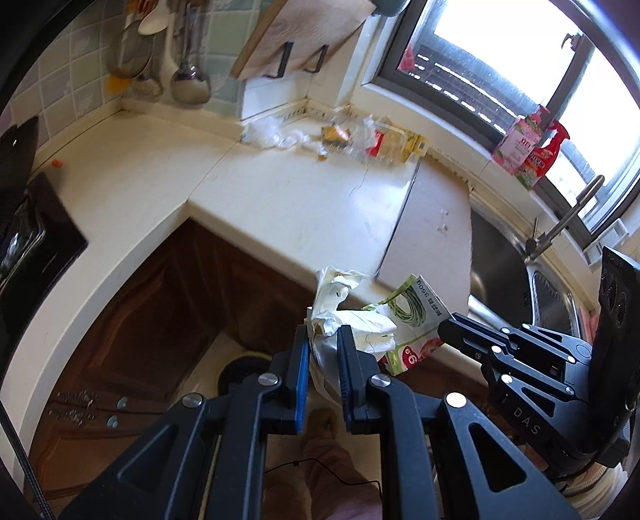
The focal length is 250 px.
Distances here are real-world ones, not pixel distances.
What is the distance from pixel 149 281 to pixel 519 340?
1.557ft

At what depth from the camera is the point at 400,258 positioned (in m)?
0.342

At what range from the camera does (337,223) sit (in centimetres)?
35.5

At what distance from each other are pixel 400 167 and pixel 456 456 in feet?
1.892

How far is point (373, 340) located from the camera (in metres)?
0.141

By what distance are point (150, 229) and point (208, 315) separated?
0.472m

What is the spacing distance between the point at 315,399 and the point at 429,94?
1.171 m

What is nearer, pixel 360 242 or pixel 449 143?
pixel 360 242

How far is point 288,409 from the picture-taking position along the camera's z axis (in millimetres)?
67

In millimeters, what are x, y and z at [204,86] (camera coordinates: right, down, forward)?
(-221, -358, 342)

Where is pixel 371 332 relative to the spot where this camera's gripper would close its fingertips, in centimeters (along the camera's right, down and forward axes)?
(3.1, 0.1, 0.8)

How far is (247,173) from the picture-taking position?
0.372m

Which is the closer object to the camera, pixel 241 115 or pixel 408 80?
pixel 241 115

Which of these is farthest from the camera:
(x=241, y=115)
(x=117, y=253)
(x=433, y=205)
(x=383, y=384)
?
(x=433, y=205)

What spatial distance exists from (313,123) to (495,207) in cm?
57.6

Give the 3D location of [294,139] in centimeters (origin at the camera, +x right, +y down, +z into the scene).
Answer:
(-4.8, -26.5, 44.5)

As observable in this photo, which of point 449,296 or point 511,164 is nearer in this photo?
point 449,296

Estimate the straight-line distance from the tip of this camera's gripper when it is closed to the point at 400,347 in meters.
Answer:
0.078

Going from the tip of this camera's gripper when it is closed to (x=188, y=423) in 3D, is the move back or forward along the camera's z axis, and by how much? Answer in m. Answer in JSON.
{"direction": "back", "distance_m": 0.077}

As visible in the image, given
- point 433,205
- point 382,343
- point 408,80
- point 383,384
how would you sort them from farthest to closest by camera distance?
point 408,80 → point 433,205 → point 382,343 → point 383,384

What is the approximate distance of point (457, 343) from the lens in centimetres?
14.5

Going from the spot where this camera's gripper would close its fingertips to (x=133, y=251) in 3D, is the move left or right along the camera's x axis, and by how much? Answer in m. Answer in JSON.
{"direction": "left", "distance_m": 0.239}

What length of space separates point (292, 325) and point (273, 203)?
0.801 feet

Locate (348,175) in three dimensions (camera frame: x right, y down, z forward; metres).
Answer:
(0.056, -0.177, 0.434)

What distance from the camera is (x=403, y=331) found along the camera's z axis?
17.7 centimetres

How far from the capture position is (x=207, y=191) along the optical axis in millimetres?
330

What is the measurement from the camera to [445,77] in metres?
0.521
